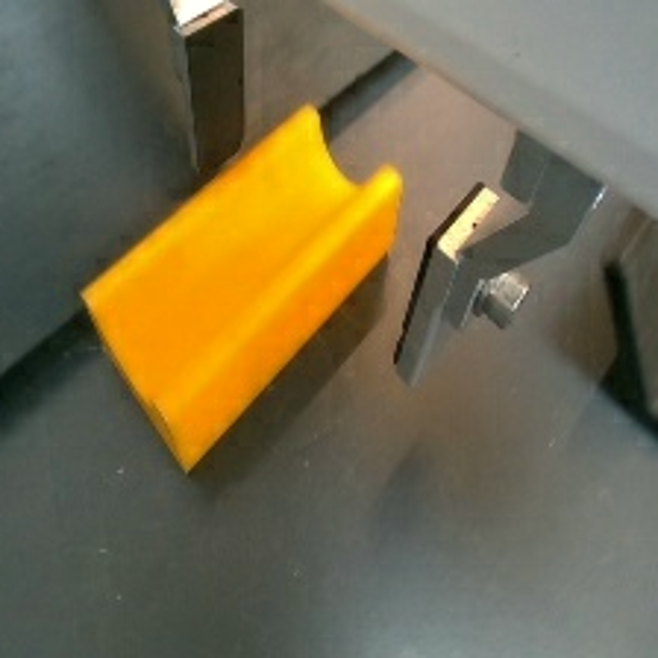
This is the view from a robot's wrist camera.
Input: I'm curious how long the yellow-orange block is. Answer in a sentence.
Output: It's 10 cm long.
